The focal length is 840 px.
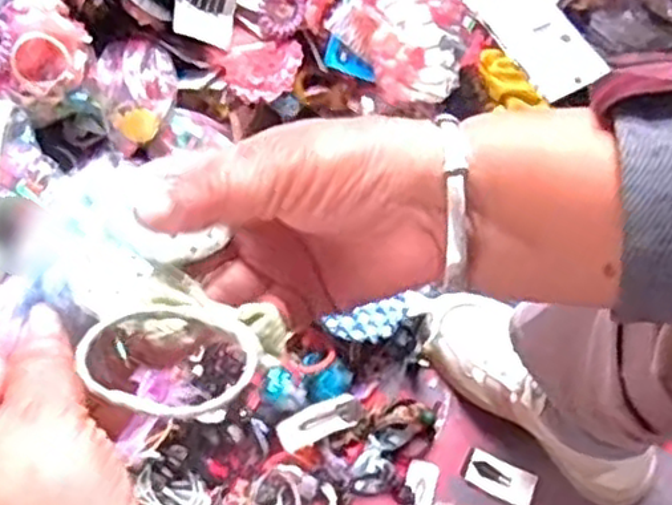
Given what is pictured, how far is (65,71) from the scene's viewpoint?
77.7 cm

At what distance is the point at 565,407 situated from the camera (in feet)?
2.167

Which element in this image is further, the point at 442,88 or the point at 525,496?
the point at 442,88

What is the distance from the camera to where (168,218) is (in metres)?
0.288

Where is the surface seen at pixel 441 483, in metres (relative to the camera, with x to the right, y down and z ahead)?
(0.095, 0.208, 0.763)

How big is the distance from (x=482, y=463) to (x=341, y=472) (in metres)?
0.131

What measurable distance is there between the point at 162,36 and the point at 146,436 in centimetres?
38.2

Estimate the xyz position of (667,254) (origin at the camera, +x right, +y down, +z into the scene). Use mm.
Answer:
(113, 1, 290)

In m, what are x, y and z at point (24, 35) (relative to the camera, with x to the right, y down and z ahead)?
(-0.284, -0.198, 0.765)

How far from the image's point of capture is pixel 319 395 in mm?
750

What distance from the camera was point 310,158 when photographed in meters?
0.293

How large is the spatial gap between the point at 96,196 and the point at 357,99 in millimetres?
597

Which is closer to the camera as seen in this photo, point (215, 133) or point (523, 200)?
point (523, 200)

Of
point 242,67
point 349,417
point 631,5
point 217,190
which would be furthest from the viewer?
point 631,5

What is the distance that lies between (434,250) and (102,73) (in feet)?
1.926

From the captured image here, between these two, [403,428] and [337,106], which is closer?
[403,428]

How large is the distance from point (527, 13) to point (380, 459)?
1.582 feet

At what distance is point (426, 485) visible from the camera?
2.498 ft

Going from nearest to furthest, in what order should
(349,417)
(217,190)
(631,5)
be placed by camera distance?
(217,190), (349,417), (631,5)

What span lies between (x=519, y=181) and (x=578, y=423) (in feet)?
1.382

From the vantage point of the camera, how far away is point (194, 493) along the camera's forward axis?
2.335ft

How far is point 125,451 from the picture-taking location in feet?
2.242

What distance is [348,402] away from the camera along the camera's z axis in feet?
2.494
